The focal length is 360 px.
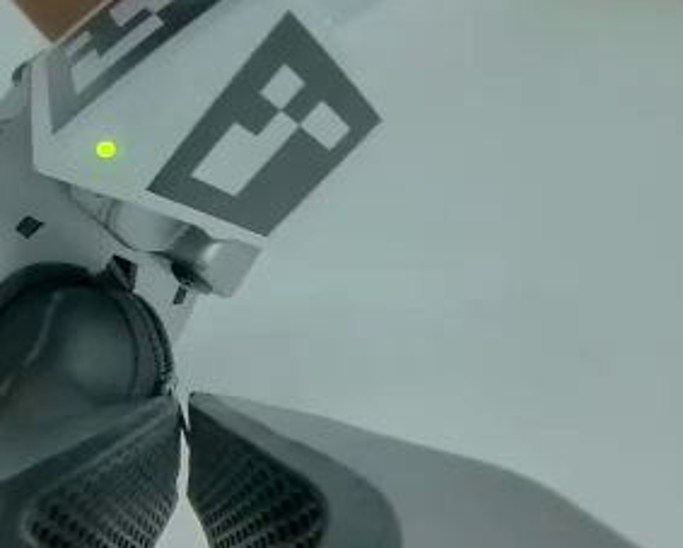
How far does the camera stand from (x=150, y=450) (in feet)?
0.227

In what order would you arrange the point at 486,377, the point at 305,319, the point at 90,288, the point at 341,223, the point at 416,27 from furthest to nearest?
the point at 416,27
the point at 341,223
the point at 305,319
the point at 486,377
the point at 90,288

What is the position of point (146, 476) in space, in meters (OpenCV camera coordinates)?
(-0.038, 0.046, 0.068)

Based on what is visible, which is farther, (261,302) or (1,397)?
(261,302)

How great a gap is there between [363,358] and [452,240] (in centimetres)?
28.8

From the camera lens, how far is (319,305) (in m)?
0.767

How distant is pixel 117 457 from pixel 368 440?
0.047 meters

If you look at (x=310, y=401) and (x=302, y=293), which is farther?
(x=302, y=293)

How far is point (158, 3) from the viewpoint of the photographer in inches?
3.14

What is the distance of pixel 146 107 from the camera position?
0.248 ft

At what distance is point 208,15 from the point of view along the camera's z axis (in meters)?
0.074

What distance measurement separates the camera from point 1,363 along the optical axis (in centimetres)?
8.8

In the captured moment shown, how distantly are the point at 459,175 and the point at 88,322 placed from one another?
856mm

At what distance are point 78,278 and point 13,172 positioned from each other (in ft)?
0.157

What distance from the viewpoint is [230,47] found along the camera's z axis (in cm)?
7.9

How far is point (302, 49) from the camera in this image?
92 millimetres

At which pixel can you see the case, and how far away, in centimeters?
(54, 348), 9.3 centimeters

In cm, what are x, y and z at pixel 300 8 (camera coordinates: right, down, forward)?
(-0.6, -7.0, 8.4)
